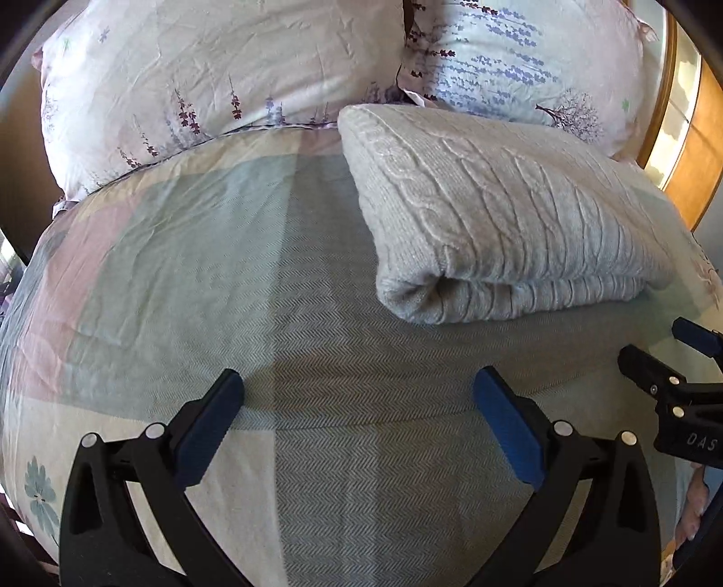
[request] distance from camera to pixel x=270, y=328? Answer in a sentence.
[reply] The distance between the lens and pixel x=270, y=328 is 17.4 cm.
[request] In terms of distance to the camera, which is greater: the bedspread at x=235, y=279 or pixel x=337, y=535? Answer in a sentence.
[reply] Of the bedspread at x=235, y=279 and pixel x=337, y=535, the camera is farther from the bedspread at x=235, y=279.
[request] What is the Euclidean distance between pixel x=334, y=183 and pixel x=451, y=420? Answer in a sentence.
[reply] In the real scene, pixel x=334, y=183 and pixel x=451, y=420 are separated by 20.5 cm, point to point.
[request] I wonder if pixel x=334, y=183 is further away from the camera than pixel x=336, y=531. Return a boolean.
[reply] true
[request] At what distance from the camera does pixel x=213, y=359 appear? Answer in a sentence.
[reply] From the viewpoint of this photo, pixel x=213, y=359 is 16.3 cm away.
